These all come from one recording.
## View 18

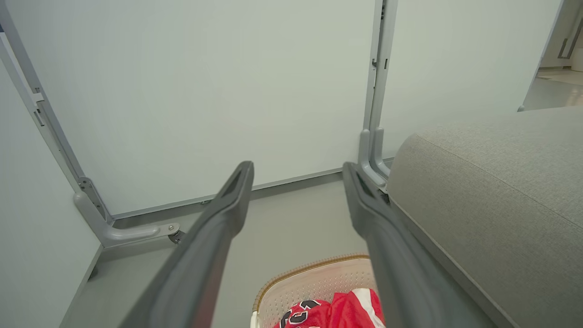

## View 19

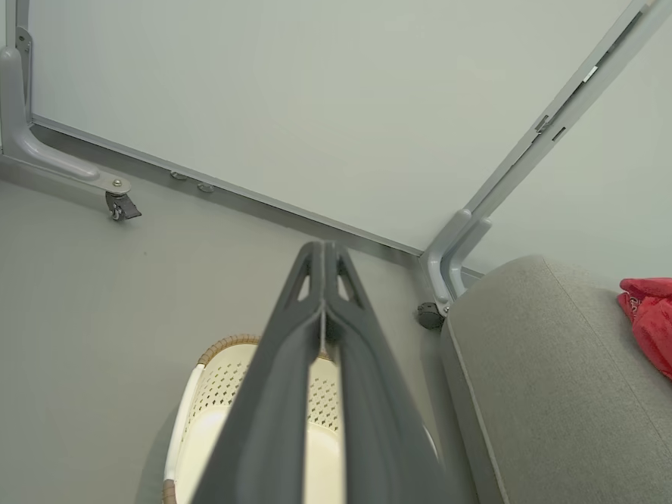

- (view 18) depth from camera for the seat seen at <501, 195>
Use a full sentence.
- The seat seen at <501, 195> has a depth from the camera of 398 millimeters.
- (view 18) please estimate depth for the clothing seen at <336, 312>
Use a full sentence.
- The clothing seen at <336, 312> sits 442 millimeters from the camera.
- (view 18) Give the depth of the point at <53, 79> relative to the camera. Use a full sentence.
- The point at <53, 79> is at a depth of 527 millimeters.
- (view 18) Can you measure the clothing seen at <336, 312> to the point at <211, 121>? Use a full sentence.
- The clothing seen at <336, 312> and the point at <211, 121> sit about 601 millimeters from each other.
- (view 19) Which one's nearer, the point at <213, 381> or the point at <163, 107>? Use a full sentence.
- Of the point at <213, 381> and the point at <163, 107>, the one in front from the camera's view is the point at <213, 381>.
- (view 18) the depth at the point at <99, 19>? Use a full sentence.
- The camera depth at the point at <99, 19> is 509 millimeters.
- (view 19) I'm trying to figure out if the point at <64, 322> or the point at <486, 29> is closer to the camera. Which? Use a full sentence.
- When the point at <64, 322> and the point at <486, 29> are compared by distance to the camera, the closer is the point at <64, 322>.
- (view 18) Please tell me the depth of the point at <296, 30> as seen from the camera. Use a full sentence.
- Measured from the camera, the point at <296, 30> is 661 millimeters away.
